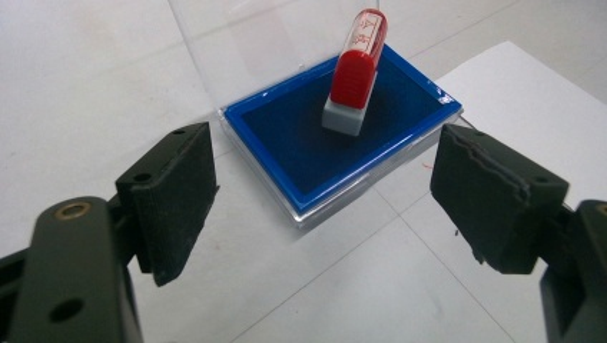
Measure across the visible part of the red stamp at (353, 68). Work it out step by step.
True size ≈ 2.0 cm
Endpoints: (336, 63), (376, 75)
Size in pixels = √((376 - 336)² + (75 - 63)²) = 42 px
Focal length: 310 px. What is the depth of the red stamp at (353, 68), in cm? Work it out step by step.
Depth = focal length × true size / size in pixels = 310 × 2.0 / 42 = 14.8 cm
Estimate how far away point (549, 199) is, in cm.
7.1
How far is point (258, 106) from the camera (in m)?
0.20
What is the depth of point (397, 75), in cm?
21.7
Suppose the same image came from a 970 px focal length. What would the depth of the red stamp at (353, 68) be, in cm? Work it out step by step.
Depth = focal length × true size / size in pixels = 970 × 2.0 / 42 = 46.2 cm
